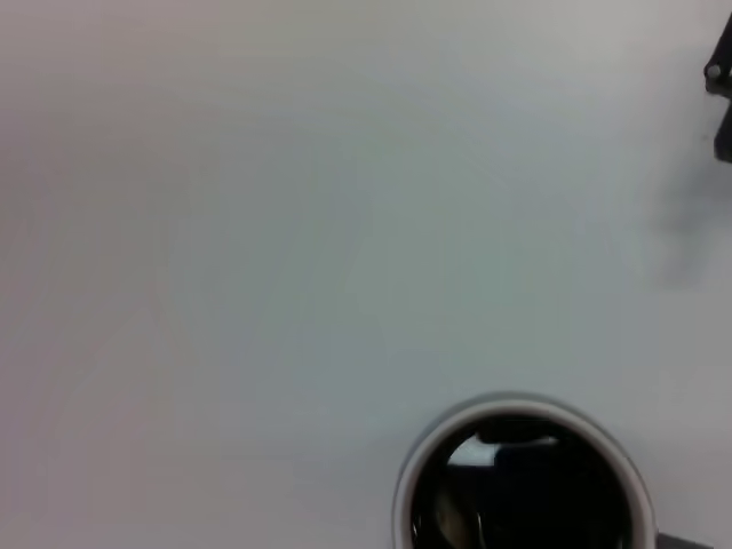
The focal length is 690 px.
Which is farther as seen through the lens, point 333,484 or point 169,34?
point 169,34

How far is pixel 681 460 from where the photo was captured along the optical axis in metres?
0.273

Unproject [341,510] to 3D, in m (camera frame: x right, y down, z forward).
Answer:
(-0.007, 0.100, 0.300)

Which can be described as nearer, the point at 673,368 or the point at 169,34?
the point at 673,368

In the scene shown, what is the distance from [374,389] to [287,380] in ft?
0.135

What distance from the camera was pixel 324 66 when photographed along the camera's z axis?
353 millimetres

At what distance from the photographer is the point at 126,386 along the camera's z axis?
1.100ft

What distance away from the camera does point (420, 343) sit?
0.306 metres

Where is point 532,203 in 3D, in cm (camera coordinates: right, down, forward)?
(7.7, -3.3, 31.0)

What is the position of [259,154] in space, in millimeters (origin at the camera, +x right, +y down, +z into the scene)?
(-50, -61, 349)

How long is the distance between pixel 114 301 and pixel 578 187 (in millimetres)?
228

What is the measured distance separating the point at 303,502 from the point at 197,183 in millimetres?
165

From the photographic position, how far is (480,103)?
12.86 inches

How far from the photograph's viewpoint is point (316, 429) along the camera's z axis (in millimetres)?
309

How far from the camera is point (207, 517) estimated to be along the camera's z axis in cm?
31.1

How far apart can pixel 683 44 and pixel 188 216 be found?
244 mm

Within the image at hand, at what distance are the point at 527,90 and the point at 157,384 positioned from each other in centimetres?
22.2

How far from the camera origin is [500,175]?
1.037 ft

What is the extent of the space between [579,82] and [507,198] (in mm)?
63

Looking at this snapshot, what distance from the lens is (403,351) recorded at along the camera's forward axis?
30.7cm
